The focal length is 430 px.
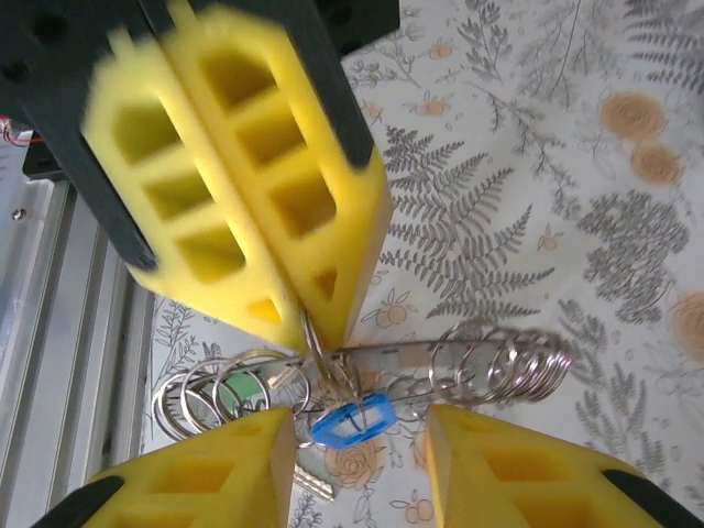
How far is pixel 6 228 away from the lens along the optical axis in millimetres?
297

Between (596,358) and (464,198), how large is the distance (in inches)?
4.61

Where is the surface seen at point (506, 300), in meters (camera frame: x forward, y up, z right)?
(0.240, -0.021, 0.085)

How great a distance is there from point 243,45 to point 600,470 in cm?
8.7

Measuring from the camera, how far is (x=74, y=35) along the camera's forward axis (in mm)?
72

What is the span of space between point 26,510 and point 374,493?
0.180 metres

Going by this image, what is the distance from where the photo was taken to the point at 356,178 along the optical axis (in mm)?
76

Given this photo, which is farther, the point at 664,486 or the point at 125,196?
the point at 664,486

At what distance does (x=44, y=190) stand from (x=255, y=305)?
312mm

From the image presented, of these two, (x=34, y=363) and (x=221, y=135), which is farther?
(x=34, y=363)

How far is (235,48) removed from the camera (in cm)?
7.1

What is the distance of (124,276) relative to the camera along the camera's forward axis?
0.279 metres

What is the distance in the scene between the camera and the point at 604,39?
31.6 centimetres

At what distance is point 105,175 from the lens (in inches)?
3.01

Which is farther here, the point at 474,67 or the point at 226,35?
the point at 474,67

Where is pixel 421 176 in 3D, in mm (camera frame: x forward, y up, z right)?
(281, 57, 44)

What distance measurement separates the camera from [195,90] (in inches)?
2.84
